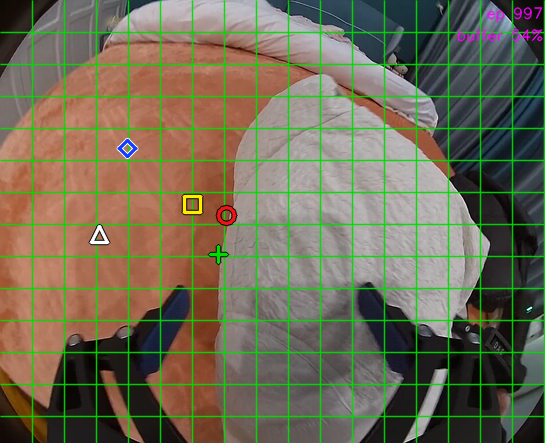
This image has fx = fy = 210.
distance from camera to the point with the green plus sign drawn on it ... 222 millimeters
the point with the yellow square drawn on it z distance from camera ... 239 millimeters
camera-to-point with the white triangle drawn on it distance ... 180 millimeters
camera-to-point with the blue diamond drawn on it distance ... 244 millimeters
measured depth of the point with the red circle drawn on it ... 248 millimeters
